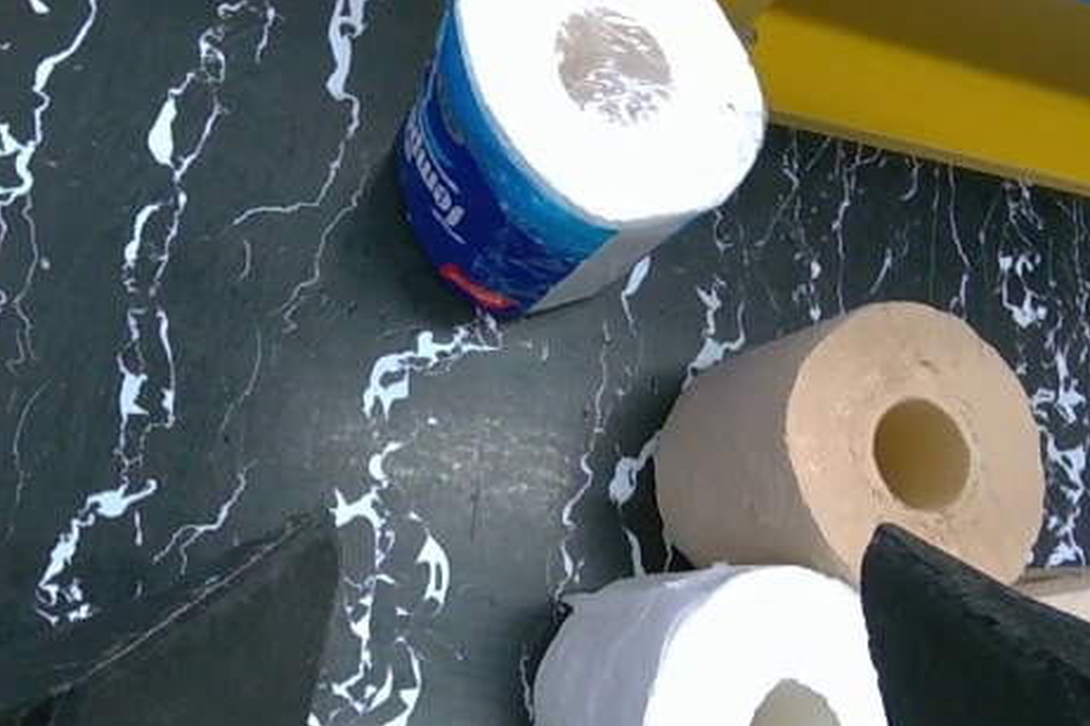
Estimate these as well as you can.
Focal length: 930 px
Question: If a gripper meant to grasp the leftmost of the tan roll at <876, 415> or the white roll at <708, 710> in the image slipped onto the other one, which did it end up grasping?
Options: the white roll | the tan roll
Answer: the tan roll

Question: If the white roll at <708, 710> and the tan roll at <876, 415> traded places in a tray, with the tan roll at <876, 415> moving to where the white roll at <708, 710> is, which way in the image would the tan roll at <876, 415> move, right or left?
Options: right | left
Answer: left

